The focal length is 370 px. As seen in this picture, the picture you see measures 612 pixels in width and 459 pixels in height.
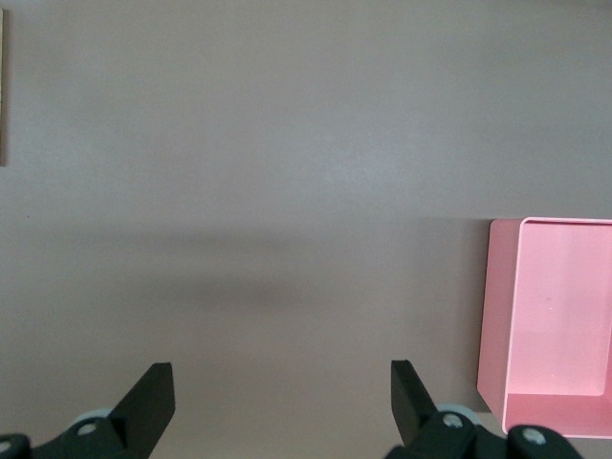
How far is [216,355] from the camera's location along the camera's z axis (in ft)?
2.03

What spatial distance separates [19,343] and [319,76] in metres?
0.66

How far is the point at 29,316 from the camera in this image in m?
0.61

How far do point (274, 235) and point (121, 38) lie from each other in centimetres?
39.2

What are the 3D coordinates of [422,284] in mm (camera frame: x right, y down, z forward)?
(189, 89, 614)

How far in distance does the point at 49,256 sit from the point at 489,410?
0.79 m

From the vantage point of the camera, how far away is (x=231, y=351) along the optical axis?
619 mm

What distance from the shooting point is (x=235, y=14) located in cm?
57.4

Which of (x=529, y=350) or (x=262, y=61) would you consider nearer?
(x=262, y=61)

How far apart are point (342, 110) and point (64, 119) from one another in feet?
1.46

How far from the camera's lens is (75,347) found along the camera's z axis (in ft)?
2.02

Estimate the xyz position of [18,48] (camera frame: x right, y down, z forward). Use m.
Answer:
(-0.453, -0.286, 0.575)

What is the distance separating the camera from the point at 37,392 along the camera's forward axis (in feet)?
2.04

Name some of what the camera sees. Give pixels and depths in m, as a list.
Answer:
- bin (550, 315): 0.621 m

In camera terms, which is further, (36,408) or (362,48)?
(36,408)

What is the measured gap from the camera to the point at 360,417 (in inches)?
24.88

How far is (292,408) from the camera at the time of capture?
62.9 cm
